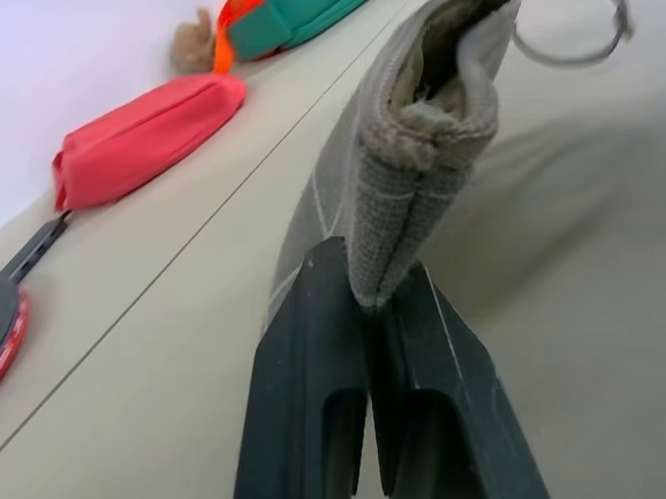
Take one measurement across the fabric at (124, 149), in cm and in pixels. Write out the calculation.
Actual span ~ 21.4 cm
Endpoints: (55, 186), (244, 87)
Apparent span = sqrt((244 - 55)**2 + (186 - 87)**2) = 213 px
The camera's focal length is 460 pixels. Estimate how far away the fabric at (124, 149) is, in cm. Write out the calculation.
Distance = focal length * actual span / apparent span = 460 * 21.4 / 213 = 46.2 cm
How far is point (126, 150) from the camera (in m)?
0.432
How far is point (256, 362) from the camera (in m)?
0.063
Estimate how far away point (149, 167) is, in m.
0.437
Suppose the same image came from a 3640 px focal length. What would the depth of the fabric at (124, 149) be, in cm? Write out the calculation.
Distance = focal length * actual span / apparent span = 3640 * 21.4 / 213 = 365.7 cm
